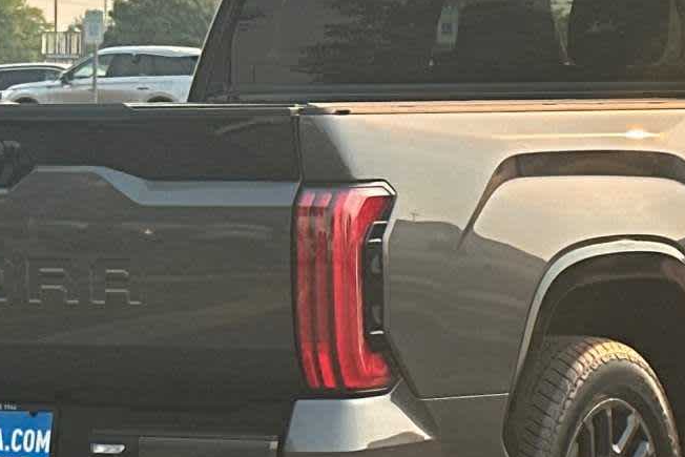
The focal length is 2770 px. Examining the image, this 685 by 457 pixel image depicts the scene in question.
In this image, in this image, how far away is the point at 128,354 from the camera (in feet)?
20.4

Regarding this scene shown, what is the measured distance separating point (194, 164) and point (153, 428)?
0.60 m

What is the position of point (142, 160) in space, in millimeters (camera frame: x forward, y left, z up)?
(6164, 444, 151)

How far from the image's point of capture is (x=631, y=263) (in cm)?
688

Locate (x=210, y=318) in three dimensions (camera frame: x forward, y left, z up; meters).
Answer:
(6.11, 0.29, -0.20)

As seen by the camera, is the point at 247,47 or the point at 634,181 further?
the point at 247,47

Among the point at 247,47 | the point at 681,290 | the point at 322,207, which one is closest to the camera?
the point at 322,207

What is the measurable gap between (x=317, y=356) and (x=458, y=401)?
440 millimetres

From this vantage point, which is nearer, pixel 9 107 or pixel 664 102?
pixel 9 107

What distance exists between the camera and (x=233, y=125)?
6068 mm

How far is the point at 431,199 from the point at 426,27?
2.11 metres

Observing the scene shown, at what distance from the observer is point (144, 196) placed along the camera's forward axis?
616cm

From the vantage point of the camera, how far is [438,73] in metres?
8.19

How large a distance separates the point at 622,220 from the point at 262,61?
209 cm

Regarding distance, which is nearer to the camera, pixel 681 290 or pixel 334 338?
pixel 334 338

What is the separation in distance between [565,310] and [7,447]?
149cm

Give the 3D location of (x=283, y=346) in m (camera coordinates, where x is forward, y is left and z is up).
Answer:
(6.03, 0.13, -0.26)

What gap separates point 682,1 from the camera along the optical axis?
25.8 feet

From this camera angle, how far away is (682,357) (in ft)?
23.8

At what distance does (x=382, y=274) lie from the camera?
6.04 m

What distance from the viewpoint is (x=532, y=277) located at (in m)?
6.48

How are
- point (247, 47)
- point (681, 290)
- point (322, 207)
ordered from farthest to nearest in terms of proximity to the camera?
1. point (247, 47)
2. point (681, 290)
3. point (322, 207)

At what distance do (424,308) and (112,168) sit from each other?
762 millimetres
